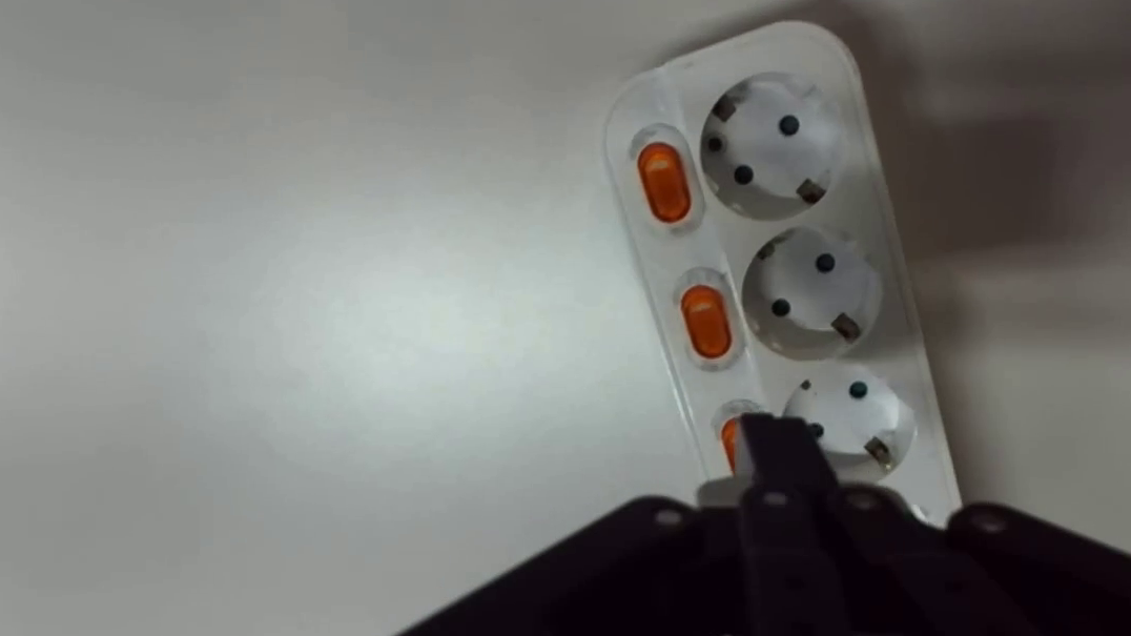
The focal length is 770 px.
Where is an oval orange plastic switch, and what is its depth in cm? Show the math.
Pixel: (659, 159)
Endpoints: (653, 143), (675, 220)
Apparent size = √((675 − 653)² + (220 − 143)²) = 80 px
Actual size ≈ 2.2 cm
Depth = focal length × actual size / apparent size = 770 × 2.2 / 80 = 21.2 cm
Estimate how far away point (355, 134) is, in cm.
25.6
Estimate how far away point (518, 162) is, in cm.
25.6
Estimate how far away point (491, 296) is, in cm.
27.1
